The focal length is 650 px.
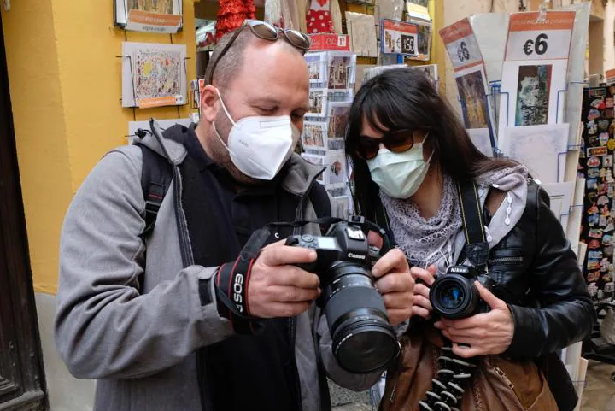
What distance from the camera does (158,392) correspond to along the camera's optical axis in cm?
129

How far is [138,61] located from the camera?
3.70 m

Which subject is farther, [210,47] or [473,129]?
[210,47]

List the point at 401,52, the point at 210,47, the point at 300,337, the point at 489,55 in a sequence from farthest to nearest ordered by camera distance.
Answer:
1. the point at 401,52
2. the point at 210,47
3. the point at 489,55
4. the point at 300,337

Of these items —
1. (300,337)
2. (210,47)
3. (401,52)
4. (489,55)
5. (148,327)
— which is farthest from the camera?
(401,52)

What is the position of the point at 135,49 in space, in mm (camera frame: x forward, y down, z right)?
(3675, -897, -989)

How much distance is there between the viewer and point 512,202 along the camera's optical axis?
174cm

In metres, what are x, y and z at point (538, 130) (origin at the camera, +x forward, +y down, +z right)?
(3.21, -0.36, 1.12)

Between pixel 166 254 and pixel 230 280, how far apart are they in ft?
0.82

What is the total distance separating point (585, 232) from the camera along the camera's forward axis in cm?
482

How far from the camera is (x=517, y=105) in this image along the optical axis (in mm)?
3254

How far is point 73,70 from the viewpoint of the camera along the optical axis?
3.39 m

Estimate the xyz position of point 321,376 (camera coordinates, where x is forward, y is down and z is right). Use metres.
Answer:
(1.48, 0.39, 0.03)

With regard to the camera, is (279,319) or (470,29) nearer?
(279,319)

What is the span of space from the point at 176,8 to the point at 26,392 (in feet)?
7.99

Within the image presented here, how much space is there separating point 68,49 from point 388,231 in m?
2.24

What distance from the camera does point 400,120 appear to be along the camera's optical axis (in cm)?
184

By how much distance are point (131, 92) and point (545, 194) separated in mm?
2546

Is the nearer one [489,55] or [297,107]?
[297,107]

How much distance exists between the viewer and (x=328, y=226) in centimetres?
134

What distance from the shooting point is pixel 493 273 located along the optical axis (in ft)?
5.71

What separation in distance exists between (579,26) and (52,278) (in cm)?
298

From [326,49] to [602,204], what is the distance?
2249 millimetres
